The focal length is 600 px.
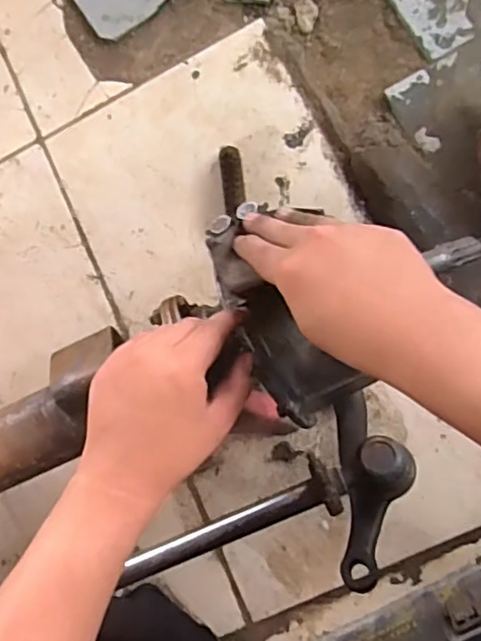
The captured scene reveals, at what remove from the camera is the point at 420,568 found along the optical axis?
2.586 feet

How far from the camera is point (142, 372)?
401mm

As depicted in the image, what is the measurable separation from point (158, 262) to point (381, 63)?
0.43 meters

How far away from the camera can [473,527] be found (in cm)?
78.4

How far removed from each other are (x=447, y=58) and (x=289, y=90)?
21.8 cm

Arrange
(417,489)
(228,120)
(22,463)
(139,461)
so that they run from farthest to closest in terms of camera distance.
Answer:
(228,120) > (417,489) > (22,463) > (139,461)

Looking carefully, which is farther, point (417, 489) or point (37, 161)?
point (37, 161)

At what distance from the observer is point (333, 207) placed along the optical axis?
86.7 cm

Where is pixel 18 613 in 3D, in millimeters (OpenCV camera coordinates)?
(-133, 175, 356)

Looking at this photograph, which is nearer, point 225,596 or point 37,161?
point 225,596

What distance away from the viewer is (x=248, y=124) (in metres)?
0.89

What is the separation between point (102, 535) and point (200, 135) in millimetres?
669

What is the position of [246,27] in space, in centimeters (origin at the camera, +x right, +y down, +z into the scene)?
(0.9, -43.7, 90.7)

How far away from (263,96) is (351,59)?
13.6cm

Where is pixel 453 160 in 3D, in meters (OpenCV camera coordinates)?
(0.286, -0.214, 0.818)

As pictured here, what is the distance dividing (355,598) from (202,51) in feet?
2.67

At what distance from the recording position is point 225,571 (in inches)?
32.49

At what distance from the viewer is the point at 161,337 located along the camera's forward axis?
1.403ft

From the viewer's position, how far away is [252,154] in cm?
88.9

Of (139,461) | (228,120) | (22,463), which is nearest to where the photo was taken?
(139,461)

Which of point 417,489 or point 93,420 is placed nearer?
point 93,420

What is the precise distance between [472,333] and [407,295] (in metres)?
0.04

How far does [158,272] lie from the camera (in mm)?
892
